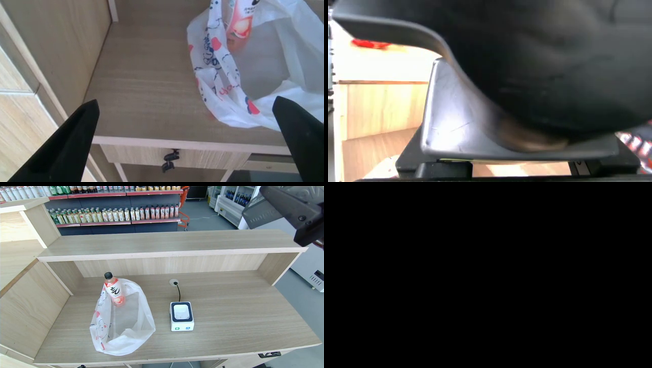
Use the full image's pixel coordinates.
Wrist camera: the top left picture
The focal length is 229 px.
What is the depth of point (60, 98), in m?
0.328
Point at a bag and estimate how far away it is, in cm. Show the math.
Location: (301, 63)
Opposite edges: (203, 102), (320, 19)
Apparent size = sqrt((320 - 203)**2 + (102 - 19)**2) = 143 px
Physical size ~ 26.3 cm
Distance = focal length * physical size / apparent size = 229 * 26.3 / 143 = 42.1 cm
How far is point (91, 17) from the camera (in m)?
0.429
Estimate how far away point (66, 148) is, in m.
0.093
